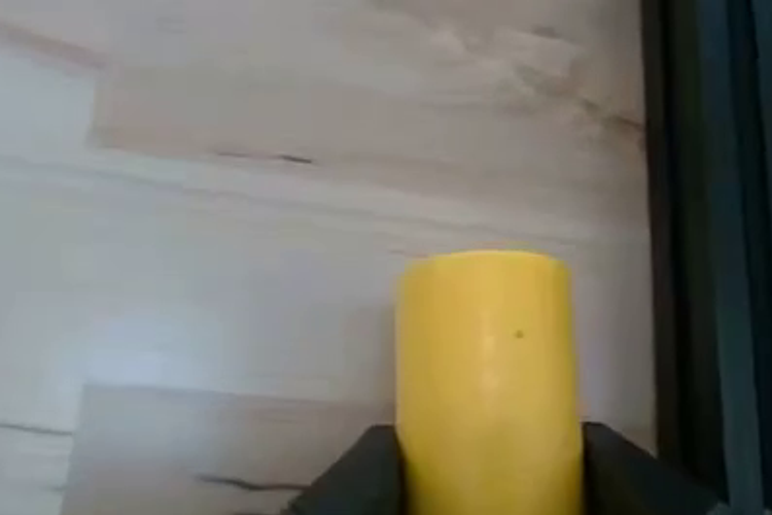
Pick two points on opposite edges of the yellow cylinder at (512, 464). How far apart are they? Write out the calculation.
Actual size ≈ 2.5 cm
Opposite edges: (405, 466), (580, 464)
Apparent size = √((580 - 405)² + (466 - 464)²) = 175 px
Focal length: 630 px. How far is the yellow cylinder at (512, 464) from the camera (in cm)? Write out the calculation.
Depth = focal length × actual size / apparent size = 630 × 2.5 / 175 = 9.0 cm
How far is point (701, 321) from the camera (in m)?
0.113
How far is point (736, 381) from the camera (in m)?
0.107
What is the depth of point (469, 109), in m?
0.134
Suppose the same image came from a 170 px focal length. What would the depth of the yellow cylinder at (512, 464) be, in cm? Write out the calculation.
Depth = focal length × actual size / apparent size = 170 × 2.5 / 175 = 2.4 cm
